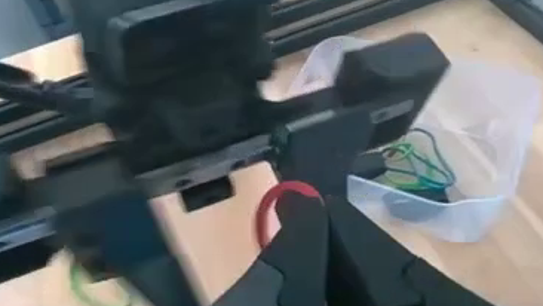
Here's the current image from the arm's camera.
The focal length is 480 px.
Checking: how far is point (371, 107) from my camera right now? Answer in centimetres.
17.6
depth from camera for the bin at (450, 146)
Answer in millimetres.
466
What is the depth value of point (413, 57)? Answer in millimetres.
169
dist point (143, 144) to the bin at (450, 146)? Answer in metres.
0.375
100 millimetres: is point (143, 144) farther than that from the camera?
yes
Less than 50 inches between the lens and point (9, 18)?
no
